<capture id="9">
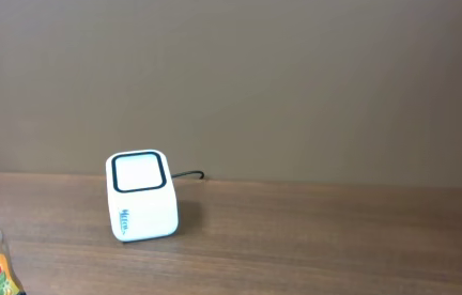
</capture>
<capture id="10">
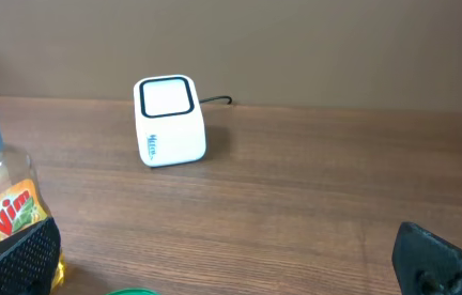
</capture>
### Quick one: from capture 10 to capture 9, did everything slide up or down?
down

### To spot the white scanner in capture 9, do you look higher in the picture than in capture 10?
no

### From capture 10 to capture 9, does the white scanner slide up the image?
no

